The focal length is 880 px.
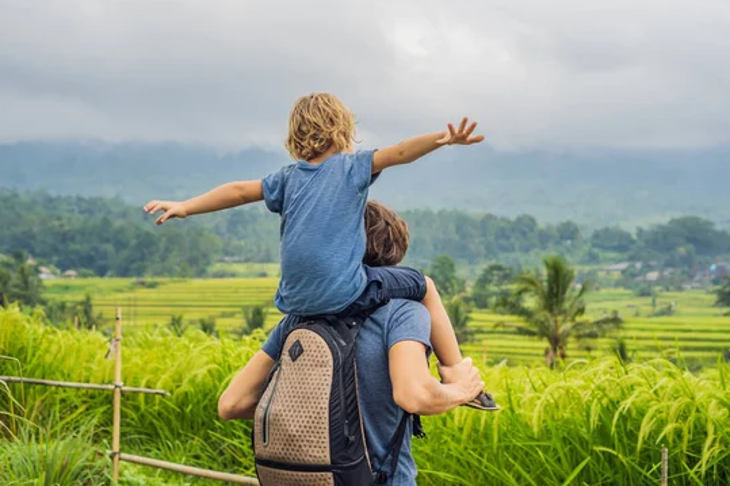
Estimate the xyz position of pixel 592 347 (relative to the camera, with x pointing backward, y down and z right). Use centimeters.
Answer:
(-4530, 535, 1167)

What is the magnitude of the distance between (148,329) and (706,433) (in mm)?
4214

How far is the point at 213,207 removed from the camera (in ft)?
6.25

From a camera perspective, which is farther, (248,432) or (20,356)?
(20,356)

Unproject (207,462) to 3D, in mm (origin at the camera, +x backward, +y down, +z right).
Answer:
(-4495, 1113, -797)

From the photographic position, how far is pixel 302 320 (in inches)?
71.0

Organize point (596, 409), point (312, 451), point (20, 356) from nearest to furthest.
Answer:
1. point (312, 451)
2. point (596, 409)
3. point (20, 356)

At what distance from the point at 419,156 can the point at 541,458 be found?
1.99 meters

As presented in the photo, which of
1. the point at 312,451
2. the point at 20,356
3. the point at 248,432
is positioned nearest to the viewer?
the point at 312,451

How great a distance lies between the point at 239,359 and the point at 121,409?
714mm

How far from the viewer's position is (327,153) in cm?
183

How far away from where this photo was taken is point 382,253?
6.15ft

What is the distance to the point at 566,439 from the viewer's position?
10.8 feet

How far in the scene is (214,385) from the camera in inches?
184

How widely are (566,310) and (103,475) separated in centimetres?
3840

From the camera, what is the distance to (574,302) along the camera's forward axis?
41.3m

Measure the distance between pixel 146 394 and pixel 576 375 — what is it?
7.69 feet

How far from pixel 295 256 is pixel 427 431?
2.23 metres

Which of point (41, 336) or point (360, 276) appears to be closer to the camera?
point (360, 276)

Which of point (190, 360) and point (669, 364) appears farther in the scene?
point (190, 360)

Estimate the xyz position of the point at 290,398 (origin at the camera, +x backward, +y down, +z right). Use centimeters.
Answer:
(-171, 30, -14)

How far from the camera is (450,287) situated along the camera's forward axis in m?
78.0

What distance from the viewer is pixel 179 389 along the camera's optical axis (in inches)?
185
